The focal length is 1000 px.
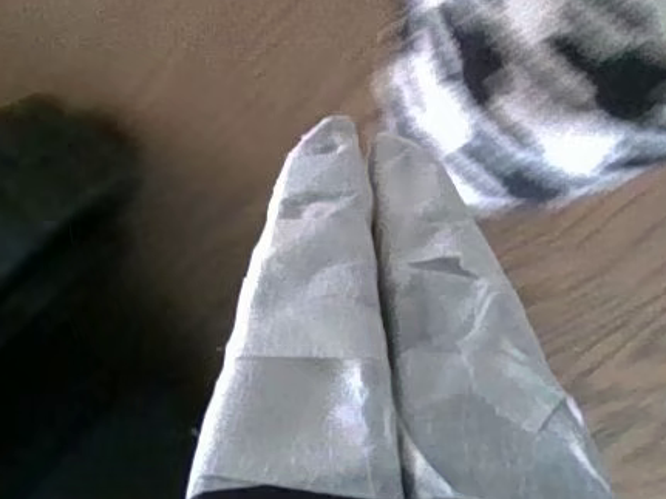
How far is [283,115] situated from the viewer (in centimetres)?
38.3

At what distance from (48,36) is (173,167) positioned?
3.12 inches

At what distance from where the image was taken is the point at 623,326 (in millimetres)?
359

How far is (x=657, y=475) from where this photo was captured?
0.394 metres

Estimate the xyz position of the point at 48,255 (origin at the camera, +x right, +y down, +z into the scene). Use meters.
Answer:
(-0.108, 0.002, 0.375)

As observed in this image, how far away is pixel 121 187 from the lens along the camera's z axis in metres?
0.405

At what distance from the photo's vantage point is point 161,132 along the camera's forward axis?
0.427m

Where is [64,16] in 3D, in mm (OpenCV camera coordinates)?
(-114, -99, 416)

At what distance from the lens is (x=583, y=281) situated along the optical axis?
0.355 meters

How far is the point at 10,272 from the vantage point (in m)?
0.361

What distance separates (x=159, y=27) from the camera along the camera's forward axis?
389 mm

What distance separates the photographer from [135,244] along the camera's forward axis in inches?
19.12

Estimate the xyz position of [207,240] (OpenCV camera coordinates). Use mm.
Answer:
(-57, -4, 456)
